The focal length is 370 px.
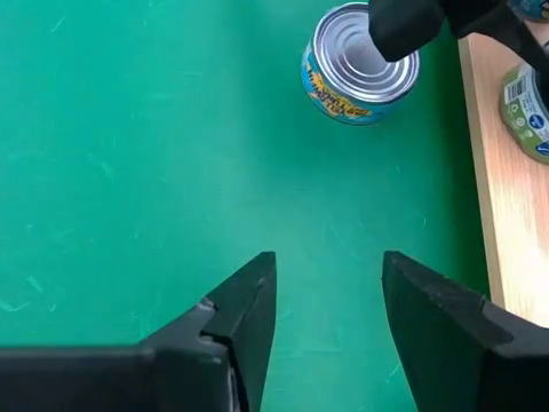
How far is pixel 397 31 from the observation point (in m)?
0.200

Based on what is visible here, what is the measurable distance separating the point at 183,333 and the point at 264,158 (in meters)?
0.214

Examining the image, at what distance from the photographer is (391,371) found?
0.251 meters

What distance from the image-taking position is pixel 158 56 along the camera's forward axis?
27.2 cm

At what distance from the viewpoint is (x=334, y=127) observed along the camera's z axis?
0.929ft

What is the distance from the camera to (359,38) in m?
0.268

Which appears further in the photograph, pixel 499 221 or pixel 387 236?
pixel 387 236

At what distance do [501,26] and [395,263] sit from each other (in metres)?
0.175

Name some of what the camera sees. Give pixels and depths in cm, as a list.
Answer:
- teal tin [357,63]: 26.2 cm

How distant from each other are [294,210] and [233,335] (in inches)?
8.04

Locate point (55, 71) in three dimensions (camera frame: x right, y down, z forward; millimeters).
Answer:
(-148, -91, 257)

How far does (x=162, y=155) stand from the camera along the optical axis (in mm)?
257

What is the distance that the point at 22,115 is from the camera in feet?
0.811

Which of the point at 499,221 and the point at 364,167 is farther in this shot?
the point at 364,167

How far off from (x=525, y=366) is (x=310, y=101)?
25.8 centimetres

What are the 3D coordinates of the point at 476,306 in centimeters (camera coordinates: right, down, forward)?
(3.9, 1.9, 6.9)

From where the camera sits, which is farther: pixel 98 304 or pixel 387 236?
pixel 387 236

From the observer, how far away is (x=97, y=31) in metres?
0.269
